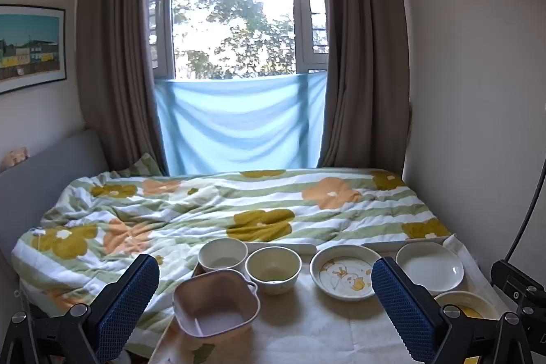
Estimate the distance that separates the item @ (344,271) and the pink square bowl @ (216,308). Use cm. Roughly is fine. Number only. 29
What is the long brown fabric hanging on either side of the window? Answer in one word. Curtains
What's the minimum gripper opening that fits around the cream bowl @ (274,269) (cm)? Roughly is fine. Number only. 11
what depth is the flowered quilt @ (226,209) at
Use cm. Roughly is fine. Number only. 115
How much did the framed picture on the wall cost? The photo can't show what the framed picture cost.
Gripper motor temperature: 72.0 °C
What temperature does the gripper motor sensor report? The gripper motor sensor reports 72.0 °C.
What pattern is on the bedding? The bedding has large orange and mustard flowers over green and white stripes.
